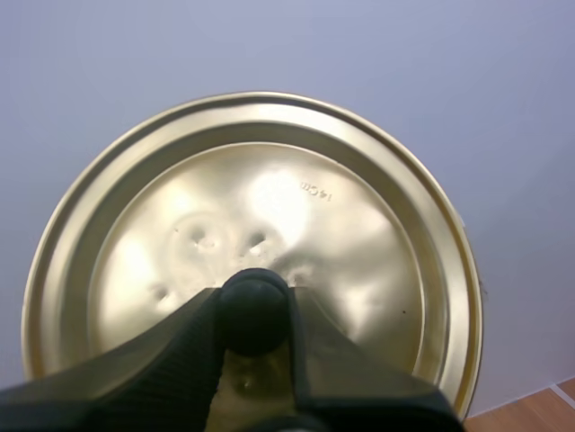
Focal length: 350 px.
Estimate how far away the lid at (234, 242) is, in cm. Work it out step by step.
Actual span ≈ 16.1 cm
Edges: (48, 226), (473, 263)
Apparent span = √((473 - 48)² + (263 - 226)²) = 427 px
Distance from the camera = focal length × actual span / apparent span = 350 × 16.1 / 427 = 13.2 cm
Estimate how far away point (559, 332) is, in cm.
51.4
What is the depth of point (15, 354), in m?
0.315
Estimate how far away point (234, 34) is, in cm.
27.0
